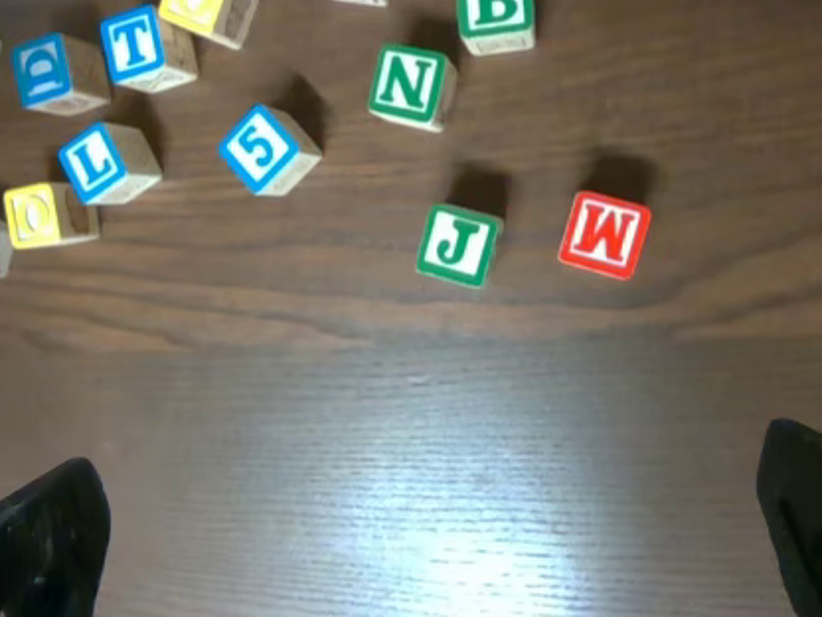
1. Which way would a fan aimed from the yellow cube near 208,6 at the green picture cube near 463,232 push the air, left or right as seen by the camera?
Right.
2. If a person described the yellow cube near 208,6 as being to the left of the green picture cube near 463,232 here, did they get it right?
Yes.
